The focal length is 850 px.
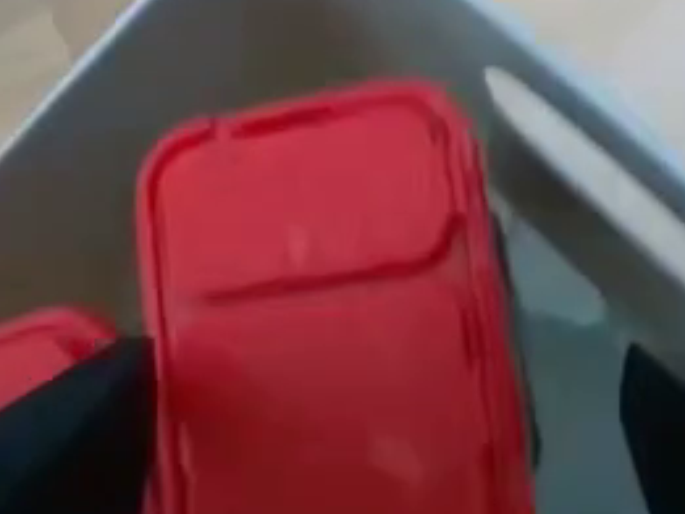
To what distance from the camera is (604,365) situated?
183 millimetres

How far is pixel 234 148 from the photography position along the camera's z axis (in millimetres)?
109

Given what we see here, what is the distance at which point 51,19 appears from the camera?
8.93 inches

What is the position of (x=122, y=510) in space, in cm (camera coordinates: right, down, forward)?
(-2.4, 2.7, 9.0)

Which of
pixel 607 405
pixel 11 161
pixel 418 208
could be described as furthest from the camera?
pixel 607 405

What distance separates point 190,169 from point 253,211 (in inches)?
0.42

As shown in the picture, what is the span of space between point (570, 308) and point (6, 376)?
11.8 cm

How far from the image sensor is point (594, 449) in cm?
18.1

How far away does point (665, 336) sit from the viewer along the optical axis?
181 mm

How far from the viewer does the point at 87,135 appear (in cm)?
13.7

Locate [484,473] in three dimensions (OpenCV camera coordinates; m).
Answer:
(0.016, 0.024, 0.096)

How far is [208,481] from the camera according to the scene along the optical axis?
0.102 metres

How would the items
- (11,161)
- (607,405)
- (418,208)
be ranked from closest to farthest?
(418,208) → (11,161) → (607,405)

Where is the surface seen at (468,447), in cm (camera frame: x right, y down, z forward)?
(1.4, 2.1, 9.7)

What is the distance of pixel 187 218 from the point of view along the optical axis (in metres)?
0.108

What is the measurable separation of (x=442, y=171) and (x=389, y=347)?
0.072ft

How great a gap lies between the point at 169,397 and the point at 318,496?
22 mm

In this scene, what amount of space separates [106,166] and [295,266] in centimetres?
5.6

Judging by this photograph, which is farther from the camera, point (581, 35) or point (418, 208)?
point (581, 35)

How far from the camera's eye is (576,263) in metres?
0.187

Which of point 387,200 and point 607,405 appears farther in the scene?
point 607,405

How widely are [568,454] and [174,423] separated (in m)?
0.106

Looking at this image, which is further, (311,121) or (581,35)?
(581,35)
